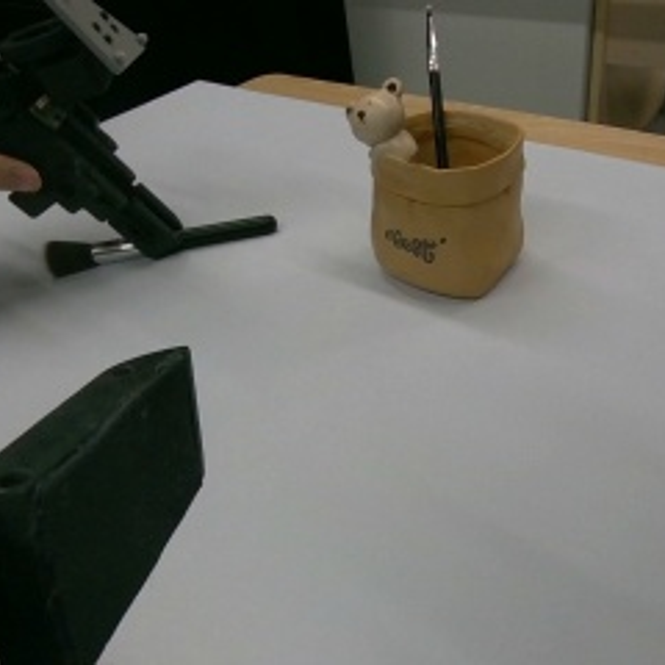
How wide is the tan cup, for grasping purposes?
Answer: 0.074 meters
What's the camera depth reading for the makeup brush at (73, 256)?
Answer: 0.391 meters
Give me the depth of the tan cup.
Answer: 0.294 meters
